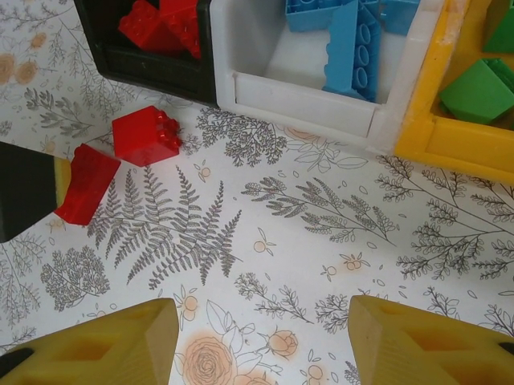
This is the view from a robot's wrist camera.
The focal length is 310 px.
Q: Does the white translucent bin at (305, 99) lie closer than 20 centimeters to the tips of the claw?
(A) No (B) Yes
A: (B)
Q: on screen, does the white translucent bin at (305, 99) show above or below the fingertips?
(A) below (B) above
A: (B)
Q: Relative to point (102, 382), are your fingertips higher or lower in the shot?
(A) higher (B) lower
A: (A)
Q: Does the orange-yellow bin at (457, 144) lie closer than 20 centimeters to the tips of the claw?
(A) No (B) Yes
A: (B)
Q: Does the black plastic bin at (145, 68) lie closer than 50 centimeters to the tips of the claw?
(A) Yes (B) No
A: (A)
